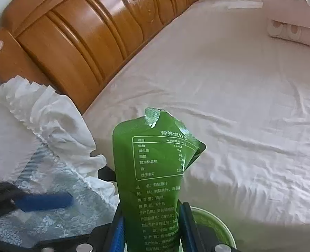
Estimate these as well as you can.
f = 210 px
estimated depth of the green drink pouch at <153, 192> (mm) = 99
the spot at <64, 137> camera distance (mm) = 365
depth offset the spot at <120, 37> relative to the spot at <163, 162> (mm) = 831
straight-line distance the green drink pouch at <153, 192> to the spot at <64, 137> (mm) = 313
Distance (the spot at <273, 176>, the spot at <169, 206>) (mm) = 500
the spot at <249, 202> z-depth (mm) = 464
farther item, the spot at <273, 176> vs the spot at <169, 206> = spot at <273, 176>
